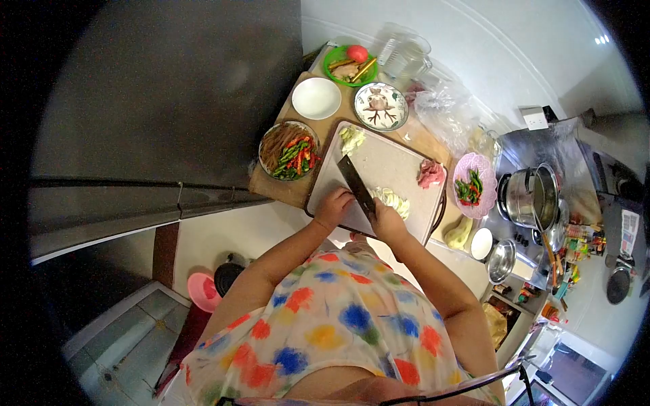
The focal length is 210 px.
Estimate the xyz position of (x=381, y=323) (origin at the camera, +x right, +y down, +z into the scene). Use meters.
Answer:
(0.050, 0.153, 0.247)

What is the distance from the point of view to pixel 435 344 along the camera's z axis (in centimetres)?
21.4

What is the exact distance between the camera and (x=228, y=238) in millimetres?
1370

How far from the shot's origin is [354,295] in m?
0.282

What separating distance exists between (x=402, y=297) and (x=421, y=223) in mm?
393

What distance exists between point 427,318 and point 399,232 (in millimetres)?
208

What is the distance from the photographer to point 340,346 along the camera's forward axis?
0.673 feet

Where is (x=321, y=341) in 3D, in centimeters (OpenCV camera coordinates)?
(-2.6, 15.4, 20.7)

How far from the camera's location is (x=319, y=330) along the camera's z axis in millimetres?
220

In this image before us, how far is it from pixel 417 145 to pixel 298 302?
0.589 metres

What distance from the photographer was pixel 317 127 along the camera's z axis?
590 mm

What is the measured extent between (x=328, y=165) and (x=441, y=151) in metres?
0.400

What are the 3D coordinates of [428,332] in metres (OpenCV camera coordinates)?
(0.117, 0.169, 0.233)

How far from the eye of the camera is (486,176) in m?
0.684

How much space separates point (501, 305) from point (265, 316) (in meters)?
2.050

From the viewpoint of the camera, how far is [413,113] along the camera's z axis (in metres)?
0.597

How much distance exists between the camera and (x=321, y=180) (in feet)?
1.878
